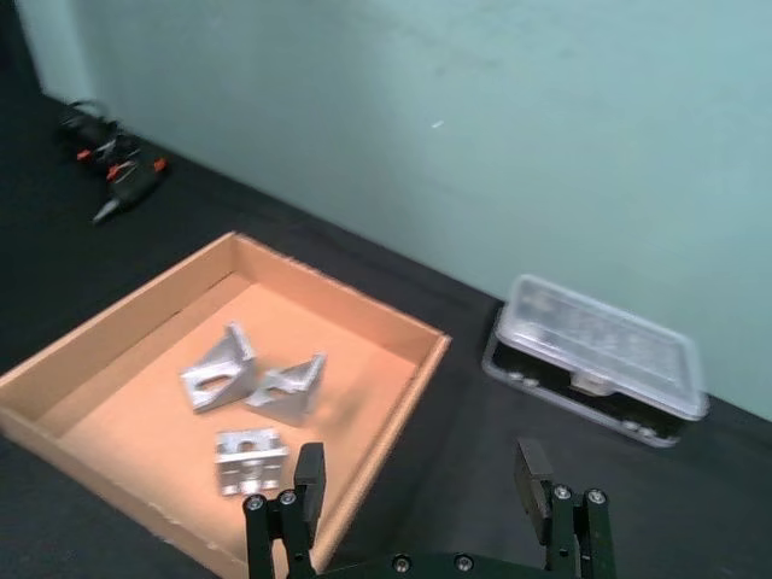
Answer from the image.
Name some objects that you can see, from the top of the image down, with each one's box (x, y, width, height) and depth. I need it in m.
shallow cardboard box: [0, 234, 449, 344]; 0.298 m
clear plastic case: [496, 275, 212, 146]; 0.366 m
silver metal bracket: [181, 322, 75, 91]; 0.326 m
silver metal bracket: [246, 353, 81, 73]; 0.300 m
silver metal bracket: [216, 428, 74, 68]; 0.254 m

